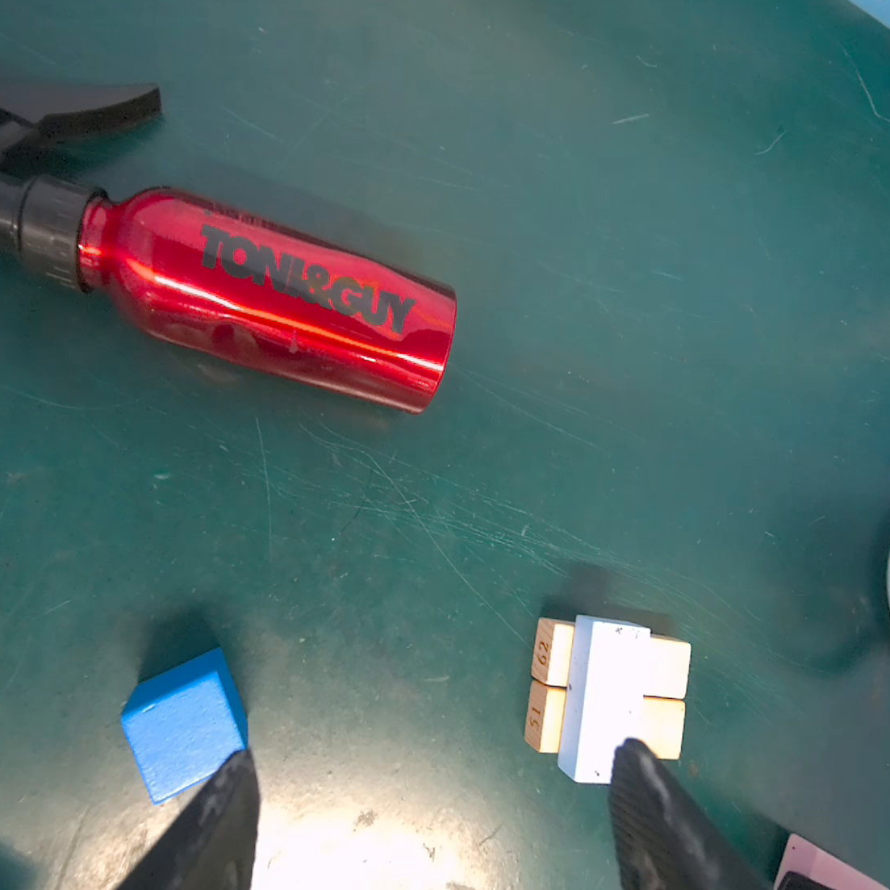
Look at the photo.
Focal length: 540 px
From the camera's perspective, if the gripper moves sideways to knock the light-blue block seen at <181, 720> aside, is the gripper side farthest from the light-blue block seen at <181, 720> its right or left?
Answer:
right
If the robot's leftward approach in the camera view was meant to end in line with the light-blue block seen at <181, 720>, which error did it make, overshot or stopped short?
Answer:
stopped short
